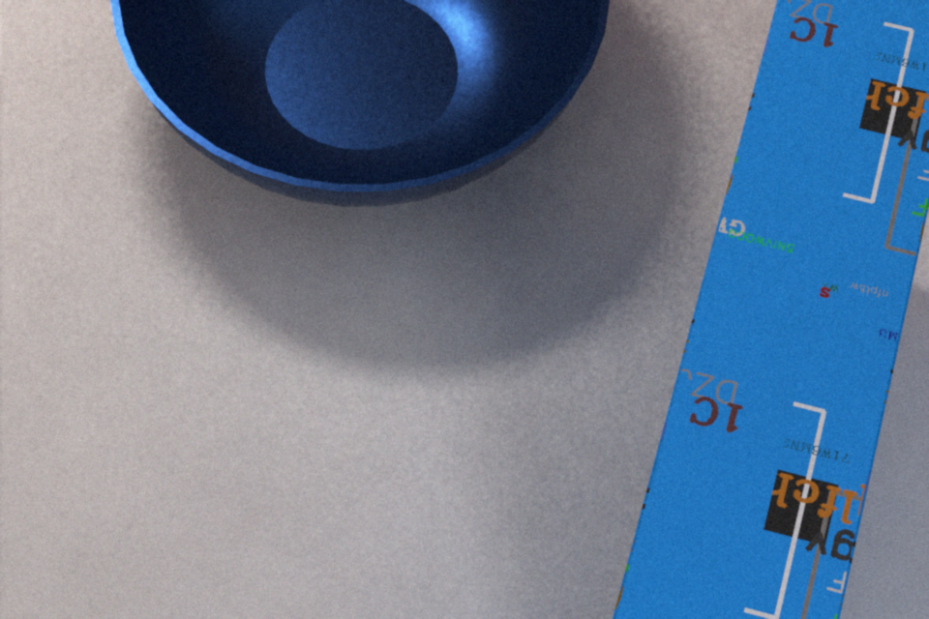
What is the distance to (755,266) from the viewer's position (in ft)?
2.358

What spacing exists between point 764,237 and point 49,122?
1.150ft

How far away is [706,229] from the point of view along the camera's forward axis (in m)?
0.954

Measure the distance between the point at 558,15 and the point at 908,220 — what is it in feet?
0.883

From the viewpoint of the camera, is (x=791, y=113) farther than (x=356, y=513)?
No

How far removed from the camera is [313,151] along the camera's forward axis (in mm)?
960

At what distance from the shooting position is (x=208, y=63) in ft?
3.183

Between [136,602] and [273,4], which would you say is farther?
[273,4]

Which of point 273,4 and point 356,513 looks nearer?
point 356,513

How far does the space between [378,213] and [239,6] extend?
105 millimetres

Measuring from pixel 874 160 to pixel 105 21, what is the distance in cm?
37.2

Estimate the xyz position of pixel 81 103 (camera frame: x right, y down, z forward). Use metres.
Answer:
(-0.148, -0.079, 0.974)

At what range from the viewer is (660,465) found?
2.250 ft

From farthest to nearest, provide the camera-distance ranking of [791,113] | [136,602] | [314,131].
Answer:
[314,131] > [136,602] > [791,113]

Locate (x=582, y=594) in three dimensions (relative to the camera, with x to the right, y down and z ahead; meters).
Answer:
(0.041, 0.099, 0.877)

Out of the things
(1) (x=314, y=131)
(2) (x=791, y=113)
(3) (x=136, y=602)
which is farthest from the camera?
(1) (x=314, y=131)

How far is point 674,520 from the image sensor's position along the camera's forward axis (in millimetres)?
678

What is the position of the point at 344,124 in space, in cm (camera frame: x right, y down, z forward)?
(-4.6, -7.1, 96.8)

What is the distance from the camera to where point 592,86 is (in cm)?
98.5

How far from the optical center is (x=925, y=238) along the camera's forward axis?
3.132 ft

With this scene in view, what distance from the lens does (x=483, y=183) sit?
961 millimetres

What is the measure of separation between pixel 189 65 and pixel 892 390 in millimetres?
291

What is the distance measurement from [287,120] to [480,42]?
0.271 ft
